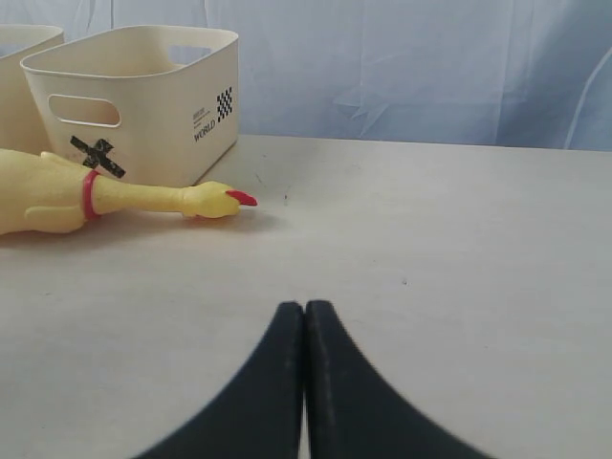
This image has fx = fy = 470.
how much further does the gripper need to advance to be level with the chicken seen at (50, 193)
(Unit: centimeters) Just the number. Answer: 32.8
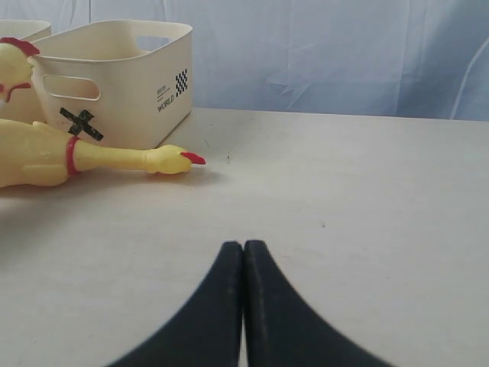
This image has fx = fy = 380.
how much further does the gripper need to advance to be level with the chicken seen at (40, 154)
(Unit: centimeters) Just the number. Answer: 32.9
